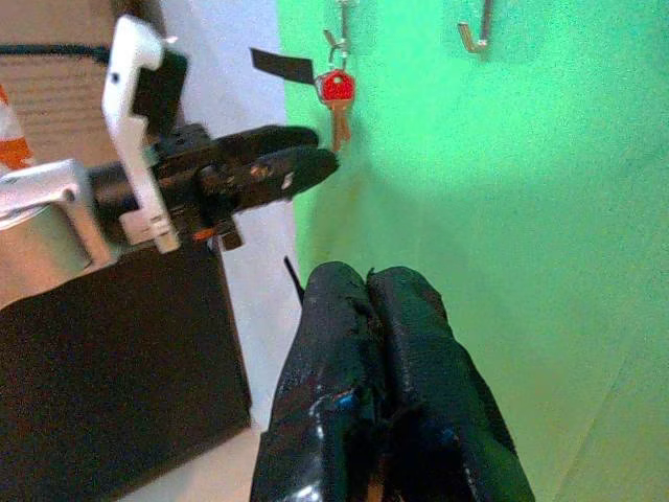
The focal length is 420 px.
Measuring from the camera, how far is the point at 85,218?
0.220 m

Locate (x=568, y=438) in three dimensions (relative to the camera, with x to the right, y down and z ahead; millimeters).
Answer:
(122, 100, 220)

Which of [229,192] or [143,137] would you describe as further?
[229,192]

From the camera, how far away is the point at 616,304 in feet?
0.581

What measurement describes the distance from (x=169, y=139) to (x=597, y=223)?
22.3 cm

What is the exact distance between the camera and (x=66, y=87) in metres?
0.568

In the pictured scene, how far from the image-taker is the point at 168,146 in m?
0.241

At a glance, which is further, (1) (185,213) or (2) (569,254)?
(1) (185,213)

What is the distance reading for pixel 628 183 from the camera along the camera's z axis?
159 mm

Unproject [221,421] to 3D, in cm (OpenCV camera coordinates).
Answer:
(-23.3, 36.1, 87.7)

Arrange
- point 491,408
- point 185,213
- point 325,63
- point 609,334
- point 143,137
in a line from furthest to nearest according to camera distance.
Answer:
point 325,63 → point 185,213 → point 143,137 → point 609,334 → point 491,408

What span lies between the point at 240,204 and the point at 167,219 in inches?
1.70

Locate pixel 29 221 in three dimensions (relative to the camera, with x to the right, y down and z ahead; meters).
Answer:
(-0.141, -0.012, 0.197)

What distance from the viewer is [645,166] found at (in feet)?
0.500

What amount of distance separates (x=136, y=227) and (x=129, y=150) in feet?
0.155

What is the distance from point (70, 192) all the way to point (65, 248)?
0.093 ft

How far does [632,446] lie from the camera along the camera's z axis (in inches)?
7.57

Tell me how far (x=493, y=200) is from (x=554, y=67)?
0.066 meters

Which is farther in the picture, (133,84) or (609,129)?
(133,84)

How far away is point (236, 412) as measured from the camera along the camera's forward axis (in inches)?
34.72

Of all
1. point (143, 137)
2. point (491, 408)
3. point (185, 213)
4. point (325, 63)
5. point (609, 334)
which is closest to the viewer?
point (491, 408)

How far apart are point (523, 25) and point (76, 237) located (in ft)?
0.766

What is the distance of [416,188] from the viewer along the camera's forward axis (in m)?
0.258
